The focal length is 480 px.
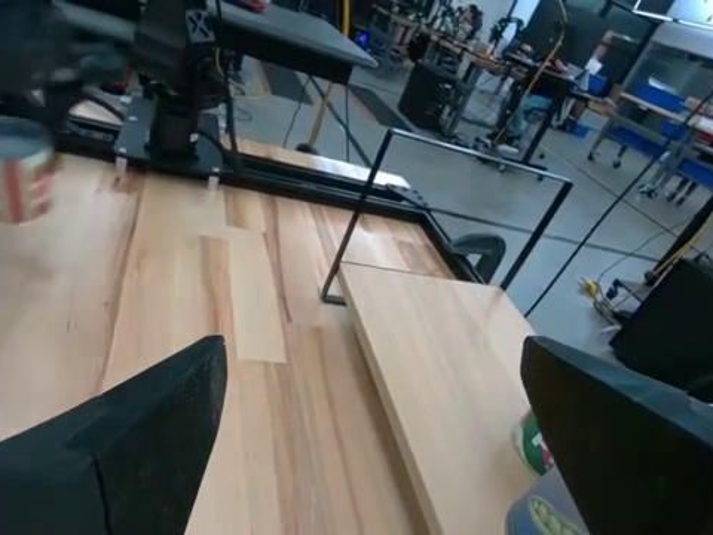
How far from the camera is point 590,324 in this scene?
2.564 metres

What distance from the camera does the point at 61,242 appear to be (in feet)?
1.372

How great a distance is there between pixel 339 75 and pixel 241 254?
614 millimetres

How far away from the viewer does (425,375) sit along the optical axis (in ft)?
1.221

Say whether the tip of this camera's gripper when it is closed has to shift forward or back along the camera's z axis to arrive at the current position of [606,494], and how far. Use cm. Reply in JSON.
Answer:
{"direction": "back", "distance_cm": 2.8}

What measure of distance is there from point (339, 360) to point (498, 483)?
0.541 ft

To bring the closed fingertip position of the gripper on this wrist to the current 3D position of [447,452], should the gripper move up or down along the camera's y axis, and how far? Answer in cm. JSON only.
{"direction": "down", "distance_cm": 10.2}

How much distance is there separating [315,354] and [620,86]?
17.024 ft

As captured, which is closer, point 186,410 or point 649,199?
point 186,410

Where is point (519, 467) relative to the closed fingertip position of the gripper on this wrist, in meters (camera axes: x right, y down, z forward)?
(0.103, 0.116, 0.218)

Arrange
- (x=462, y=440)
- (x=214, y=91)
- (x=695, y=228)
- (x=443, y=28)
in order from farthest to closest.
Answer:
(x=443, y=28) → (x=695, y=228) → (x=214, y=91) → (x=462, y=440)

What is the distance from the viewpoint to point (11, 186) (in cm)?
34.5

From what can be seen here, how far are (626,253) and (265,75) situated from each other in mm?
3047

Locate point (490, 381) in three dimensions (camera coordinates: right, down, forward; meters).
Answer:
(0.109, 0.092, 0.395)

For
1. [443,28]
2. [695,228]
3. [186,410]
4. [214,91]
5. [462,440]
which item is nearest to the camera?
[186,410]

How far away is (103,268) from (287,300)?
167 millimetres

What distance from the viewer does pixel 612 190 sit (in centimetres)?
470.9

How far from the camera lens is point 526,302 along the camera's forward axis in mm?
2490

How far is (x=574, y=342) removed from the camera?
2.351 meters

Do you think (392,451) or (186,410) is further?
(392,451)

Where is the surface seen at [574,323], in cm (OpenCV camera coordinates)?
(111.7, 28.7, 251.6)

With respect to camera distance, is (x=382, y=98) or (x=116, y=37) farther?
(x=382, y=98)

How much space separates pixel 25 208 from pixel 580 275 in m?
3.150

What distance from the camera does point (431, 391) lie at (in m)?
0.360

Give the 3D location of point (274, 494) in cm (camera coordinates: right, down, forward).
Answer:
(-5.2, 14.2, 29.8)

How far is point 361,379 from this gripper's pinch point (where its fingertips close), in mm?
313

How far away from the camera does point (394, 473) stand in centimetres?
34.4
